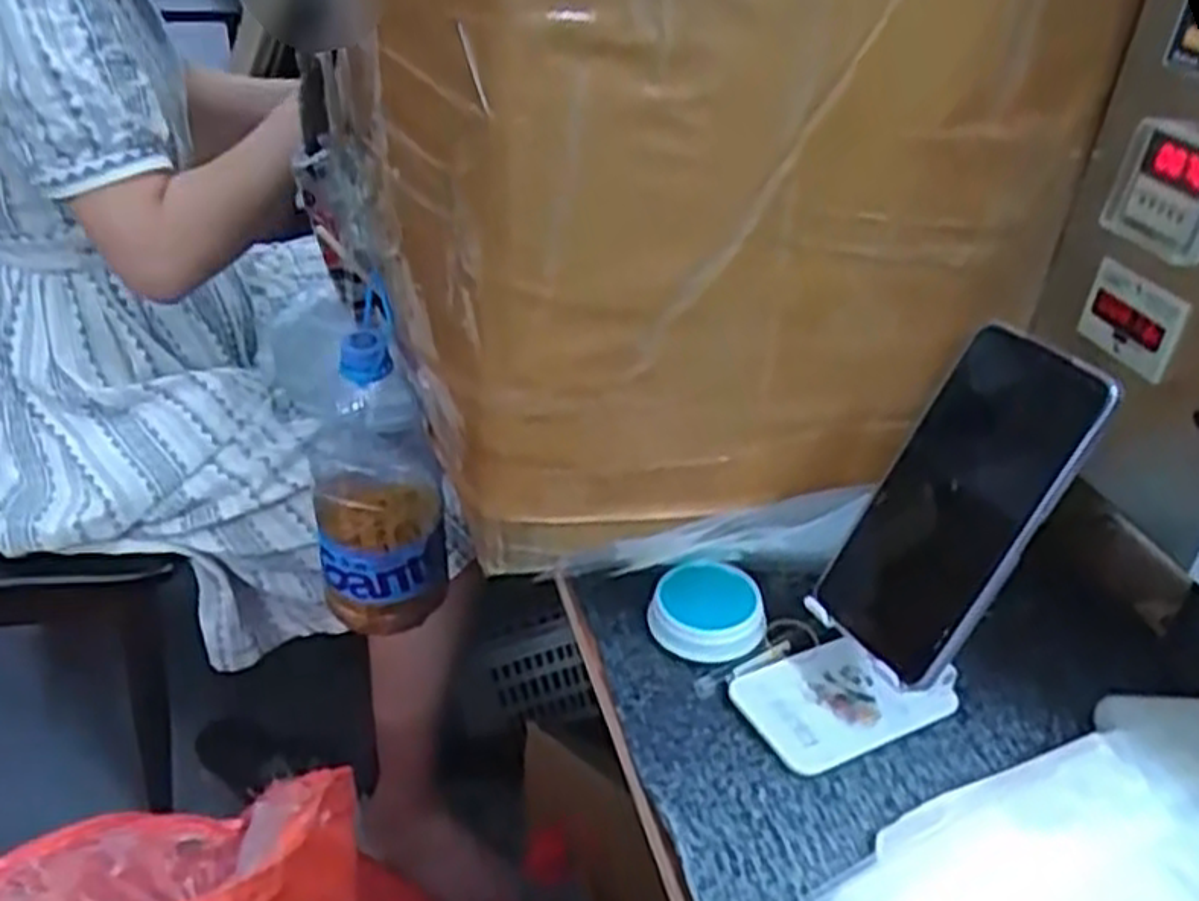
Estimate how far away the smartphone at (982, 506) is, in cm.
47.0
